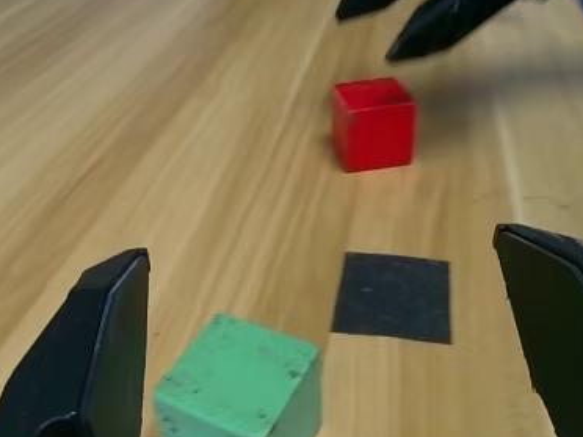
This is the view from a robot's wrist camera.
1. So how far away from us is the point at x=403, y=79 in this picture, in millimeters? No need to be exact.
466 millimeters
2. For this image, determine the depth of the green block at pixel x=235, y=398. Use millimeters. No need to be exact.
183 millimeters
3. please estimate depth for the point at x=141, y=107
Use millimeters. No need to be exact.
449 millimeters
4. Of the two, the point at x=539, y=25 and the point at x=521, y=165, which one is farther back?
the point at x=539, y=25
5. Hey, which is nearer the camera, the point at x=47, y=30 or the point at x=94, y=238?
the point at x=94, y=238
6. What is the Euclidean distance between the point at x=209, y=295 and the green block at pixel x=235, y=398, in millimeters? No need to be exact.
102 millimeters
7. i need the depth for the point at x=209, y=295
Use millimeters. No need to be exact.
280 millimeters
